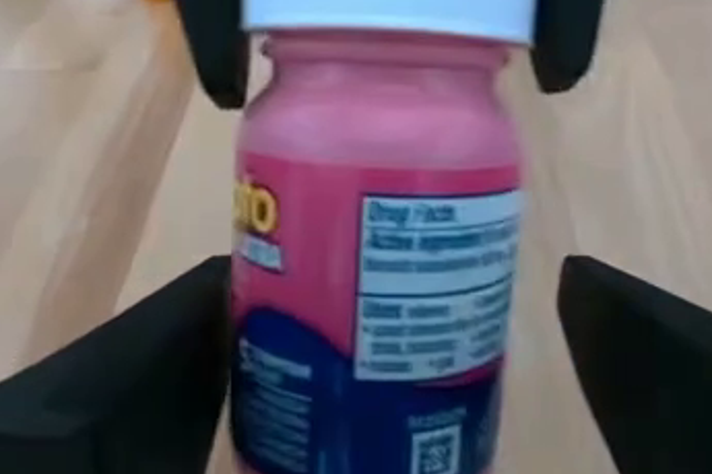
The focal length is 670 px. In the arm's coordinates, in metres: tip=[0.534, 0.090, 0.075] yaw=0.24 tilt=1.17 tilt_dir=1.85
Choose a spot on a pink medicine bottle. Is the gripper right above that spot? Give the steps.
Pink medicine bottle: at (372, 266)
Spot straight below the gripper: (397, 279)
Offset right in the picture ≈ -0.003 m
Offset up in the picture ≈ -0.019 m
Picture right, in the arm's axes = (cos(yaw), sin(yaw)) = (cos(0.24), sin(0.24)) = (0.971, 0.238)
Picture up, in the arm's axes = (-sin(yaw), cos(yaw)) = (-0.238, 0.971)
Move = offset right · picture right + offset up · picture up = -0.003 · (0.971, 0.238) + (-0.019) · (-0.238, 0.971) = (0.002, -0.019) m
Target = tip + move = (0.534, 0.090) + (0.002, -0.019) = (0.536, 0.071) m
Distance to move = √(0.002² + (-0.019)²) = 0.019 m
Lined up (within 0.02 m)? 0.019 < 0.02, so yes
